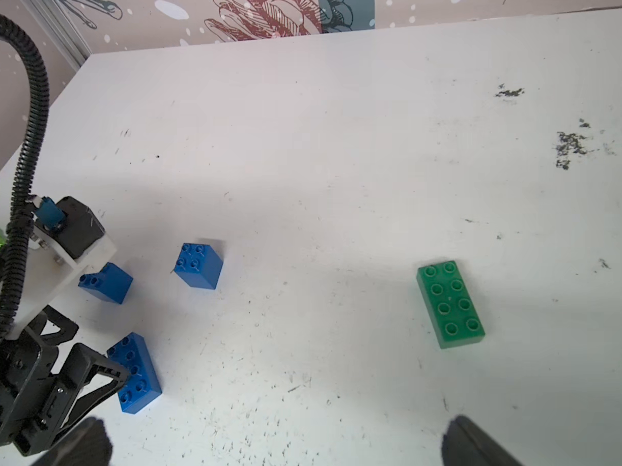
You're trying to reach the green oblong studded brick at pixel (456,322). Move left or right?
Options: left | right
right
How much lateral travel brings the tool tip in line with the small blue brick at pixel (130,353)?
Options: left by 14.4 cm | right by 14.4 cm
left by 14.4 cm
Does the TCP fall short of the small blue brick at pixel (130,353) after 30 cm along its heading?
Options: No | Yes
No
Distance from the jaw tips to the green oblong studded brick at pixel (456,322) along the approach axis?
Options: 15.8 cm | 39.6 cm | 62.6 cm | 25.0 cm
15.8 cm
